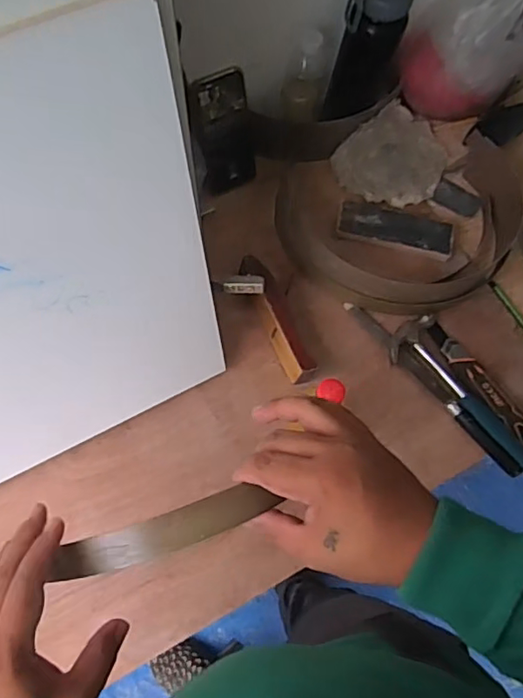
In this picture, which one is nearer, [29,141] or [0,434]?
[29,141]

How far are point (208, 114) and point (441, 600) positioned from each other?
0.74 metres

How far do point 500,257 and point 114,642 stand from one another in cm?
81.0

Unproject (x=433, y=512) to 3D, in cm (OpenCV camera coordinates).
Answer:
(10.1, 9.8, 33.9)

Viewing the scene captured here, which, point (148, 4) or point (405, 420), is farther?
point (405, 420)

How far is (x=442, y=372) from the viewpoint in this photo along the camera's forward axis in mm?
820

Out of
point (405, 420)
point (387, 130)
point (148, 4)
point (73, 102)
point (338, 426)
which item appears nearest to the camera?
point (338, 426)

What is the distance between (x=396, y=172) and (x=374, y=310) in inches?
9.87

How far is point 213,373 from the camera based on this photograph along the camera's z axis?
2.550ft

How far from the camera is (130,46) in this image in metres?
0.48

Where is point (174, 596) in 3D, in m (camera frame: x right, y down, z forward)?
(-0.110, 0.312, 0.676)

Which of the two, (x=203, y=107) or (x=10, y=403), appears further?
(x=203, y=107)

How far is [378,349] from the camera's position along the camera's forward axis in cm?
84.9

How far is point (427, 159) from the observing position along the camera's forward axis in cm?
99.1

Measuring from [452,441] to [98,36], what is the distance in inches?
25.40

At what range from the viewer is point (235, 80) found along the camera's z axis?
0.84 metres

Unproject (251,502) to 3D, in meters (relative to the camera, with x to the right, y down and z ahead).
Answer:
(-0.007, 0.105, 0.375)

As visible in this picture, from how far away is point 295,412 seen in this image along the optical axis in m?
0.39

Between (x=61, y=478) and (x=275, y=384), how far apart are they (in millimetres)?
323

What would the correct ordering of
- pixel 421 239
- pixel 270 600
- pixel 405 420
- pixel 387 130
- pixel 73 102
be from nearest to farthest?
pixel 73 102 < pixel 405 420 < pixel 421 239 < pixel 387 130 < pixel 270 600

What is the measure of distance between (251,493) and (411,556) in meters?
0.11

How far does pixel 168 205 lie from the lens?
22.93 inches

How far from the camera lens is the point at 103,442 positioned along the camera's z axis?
2.432ft
